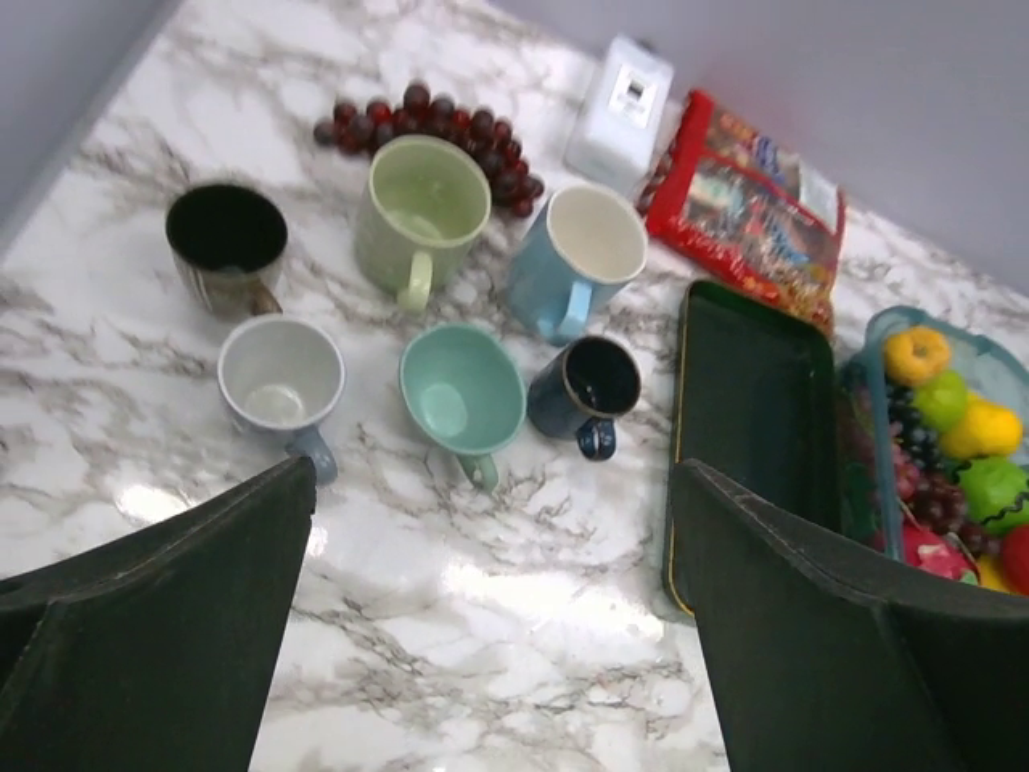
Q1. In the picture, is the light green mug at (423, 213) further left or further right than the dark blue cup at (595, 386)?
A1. Left.

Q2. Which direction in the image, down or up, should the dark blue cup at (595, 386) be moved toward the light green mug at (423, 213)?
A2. Up.

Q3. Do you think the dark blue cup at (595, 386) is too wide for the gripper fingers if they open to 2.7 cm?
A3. Yep.

